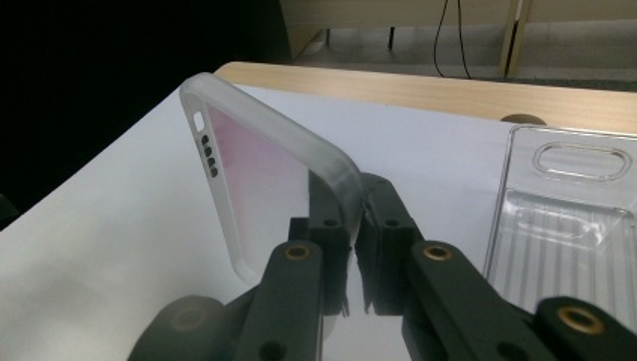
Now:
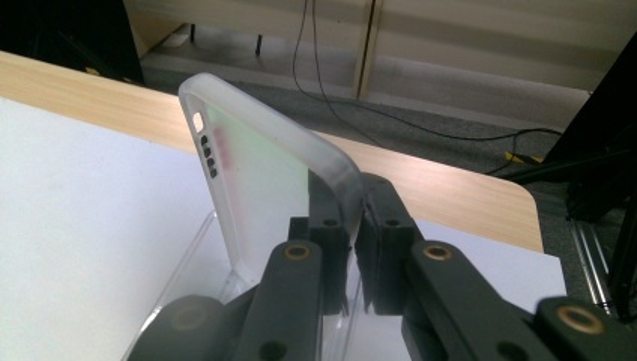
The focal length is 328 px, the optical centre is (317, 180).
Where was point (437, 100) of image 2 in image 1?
[613, 64]
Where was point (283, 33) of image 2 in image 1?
[423, 20]
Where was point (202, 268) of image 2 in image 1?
[471, 193]
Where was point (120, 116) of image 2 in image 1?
[346, 93]
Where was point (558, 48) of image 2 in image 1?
out of view
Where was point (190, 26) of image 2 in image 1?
[325, 32]
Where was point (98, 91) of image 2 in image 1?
[321, 77]
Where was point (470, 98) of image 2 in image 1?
out of view
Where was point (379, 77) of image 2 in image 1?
[529, 50]
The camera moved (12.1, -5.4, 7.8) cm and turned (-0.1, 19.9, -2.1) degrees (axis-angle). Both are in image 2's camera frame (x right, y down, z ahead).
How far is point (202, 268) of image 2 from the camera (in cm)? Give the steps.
Match in image 1: (471, 193)
Lens distortion: small
With the camera's turn undone = (471, 193) rotated by (0.1, -19.9, 2.1) degrees = (347, 194)
Shift in x = 347 - 202 = 145 px
Pixels from centre = 347 - 317 = 30 px
Depth = (focal length * move right - pixels from centre * move ahead) / shift = (328 * 12.1 - 30 * 7.8) / 145 = (3968.8 - 234) / 145 = 3734.8 / 145 = 25.8 cm
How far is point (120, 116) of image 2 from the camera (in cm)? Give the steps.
Match in image 1: (346, 93)
Lens distortion: small
With the camera's turn undone = (346, 93) rotated by (0.1, -19.9, 2.1) degrees = (233, 89)
Shift in x = 233 - 120 = 113 px
Pixels from centre = 233 - 317 = -84 px
Depth = (focal length * move right - pixels from centre * move ahead) / shift = (328 * 12.1 - (-84) * 7.8) / 113 = (3968.8 - (-655.2)) / 113 = 4624 / 113 = 40.9 cm
